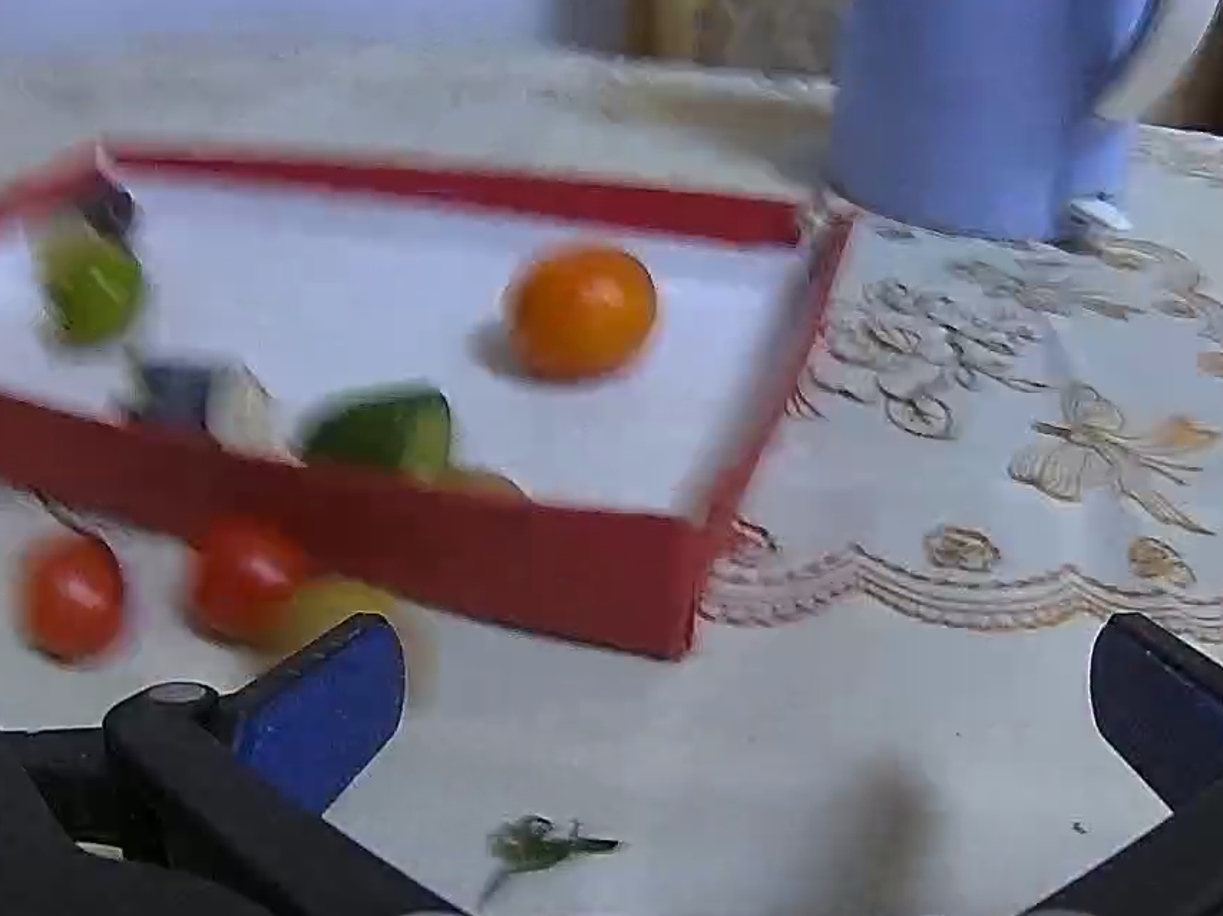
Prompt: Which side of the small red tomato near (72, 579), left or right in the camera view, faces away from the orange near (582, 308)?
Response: left

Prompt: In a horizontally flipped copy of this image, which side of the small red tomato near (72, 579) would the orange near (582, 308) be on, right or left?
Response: left

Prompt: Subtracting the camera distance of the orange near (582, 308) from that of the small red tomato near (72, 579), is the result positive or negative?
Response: negative

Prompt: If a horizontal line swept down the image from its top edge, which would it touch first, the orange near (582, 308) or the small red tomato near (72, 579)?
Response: the orange

